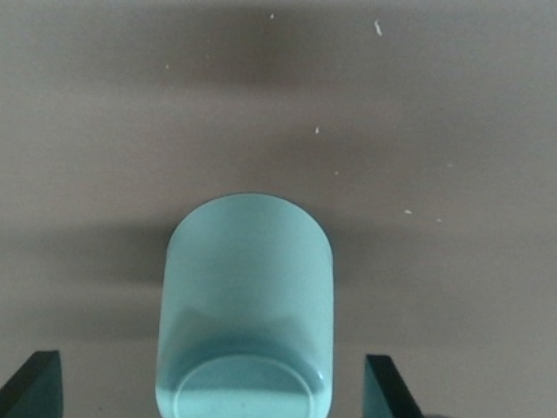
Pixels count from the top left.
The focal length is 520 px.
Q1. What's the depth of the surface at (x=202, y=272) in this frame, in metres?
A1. Approximately 0.184 metres

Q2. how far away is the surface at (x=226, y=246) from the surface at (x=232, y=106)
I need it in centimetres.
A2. Approximately 5.6 centimetres

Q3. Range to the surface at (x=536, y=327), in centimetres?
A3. Approximately 25.7 centimetres

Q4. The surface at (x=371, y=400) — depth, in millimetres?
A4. Approximately 142 millimetres

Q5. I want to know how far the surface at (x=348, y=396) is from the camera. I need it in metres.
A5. Approximately 0.273 metres

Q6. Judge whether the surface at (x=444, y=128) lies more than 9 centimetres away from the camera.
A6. Yes

